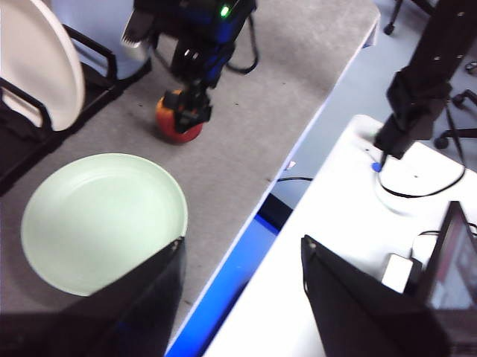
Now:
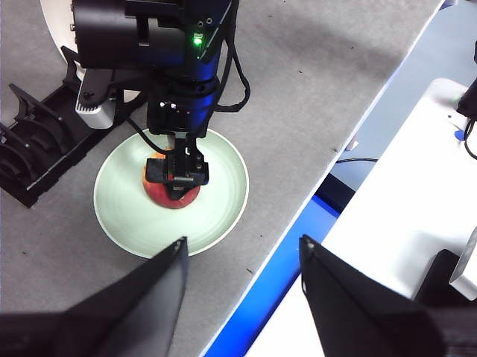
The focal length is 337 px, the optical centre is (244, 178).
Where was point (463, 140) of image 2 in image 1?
[378, 172]
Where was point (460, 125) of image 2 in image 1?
[376, 157]
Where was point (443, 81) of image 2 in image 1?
[362, 116]
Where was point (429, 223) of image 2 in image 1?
[351, 247]
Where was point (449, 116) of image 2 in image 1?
[367, 149]
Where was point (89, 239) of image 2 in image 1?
[16, 277]
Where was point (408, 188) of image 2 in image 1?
[333, 215]
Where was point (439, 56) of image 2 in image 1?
[365, 84]
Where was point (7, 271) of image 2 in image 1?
out of view
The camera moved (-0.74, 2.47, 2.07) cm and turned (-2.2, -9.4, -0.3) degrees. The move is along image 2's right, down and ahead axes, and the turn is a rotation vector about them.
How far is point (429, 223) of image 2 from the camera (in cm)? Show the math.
In image 1: (351, 247)
Lens distortion: small
Corrected for the turn = (351, 247) rotated by (2.2, 9.4, 0.3) degrees = (414, 239)
Parallax in y = 239 − 223 = 16 px
Pixels from centre = 239 − 178 = 61 px
Depth = (focal length × move down − pixels from centre × move ahead) ÷ parallax = (337 × 2.47 − 61 × 2.07) ÷ 16 = (832.39 − 126.27) ÷ 16 = 706.12 ÷ 16 = 44.1 cm
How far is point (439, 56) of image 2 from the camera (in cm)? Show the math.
In image 1: (365, 84)
Lens distortion: small
Corrected for the turn = (365, 84) rotated by (2.2, 9.4, 0.3) degrees = (435, 63)
Parallax in y = 63 − 56 = 7 px, too small to triangulate
Depth ≈ 170.1 cm
